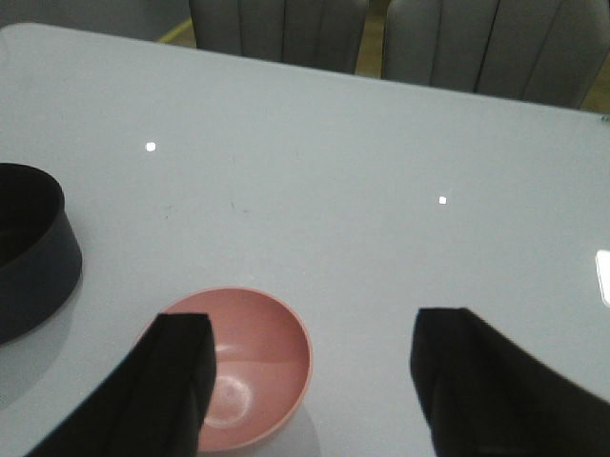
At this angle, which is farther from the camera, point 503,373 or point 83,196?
point 83,196

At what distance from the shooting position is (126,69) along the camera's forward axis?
834 millimetres

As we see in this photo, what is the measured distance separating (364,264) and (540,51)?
839mm

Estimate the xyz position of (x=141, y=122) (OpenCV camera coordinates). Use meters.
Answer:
(-0.239, -0.141, 0.701)

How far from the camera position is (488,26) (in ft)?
3.612

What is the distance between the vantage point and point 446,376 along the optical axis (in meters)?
0.085

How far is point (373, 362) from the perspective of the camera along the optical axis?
1.324 ft

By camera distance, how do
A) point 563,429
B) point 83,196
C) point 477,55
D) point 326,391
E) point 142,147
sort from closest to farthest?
point 563,429, point 326,391, point 83,196, point 142,147, point 477,55

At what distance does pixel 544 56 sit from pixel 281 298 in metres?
0.921

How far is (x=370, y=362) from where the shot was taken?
40.4 centimetres

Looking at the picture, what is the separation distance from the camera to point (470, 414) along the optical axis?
75 mm

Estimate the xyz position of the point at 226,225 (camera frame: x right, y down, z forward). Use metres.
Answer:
(-0.086, 0.009, 0.533)

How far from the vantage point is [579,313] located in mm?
448

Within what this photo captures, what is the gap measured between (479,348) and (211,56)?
878 mm

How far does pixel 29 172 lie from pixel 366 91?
522 mm

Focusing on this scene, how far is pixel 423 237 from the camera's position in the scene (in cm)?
52.3

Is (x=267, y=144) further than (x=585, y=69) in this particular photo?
No

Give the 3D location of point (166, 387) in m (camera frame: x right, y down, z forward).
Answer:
(-0.024, 0.030, 0.082)

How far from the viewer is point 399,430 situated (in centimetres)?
36.0

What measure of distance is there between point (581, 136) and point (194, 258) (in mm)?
575

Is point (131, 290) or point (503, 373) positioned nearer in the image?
point (503, 373)

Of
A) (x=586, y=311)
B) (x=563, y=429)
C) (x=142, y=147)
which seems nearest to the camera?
(x=563, y=429)

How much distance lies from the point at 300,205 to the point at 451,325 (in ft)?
1.527
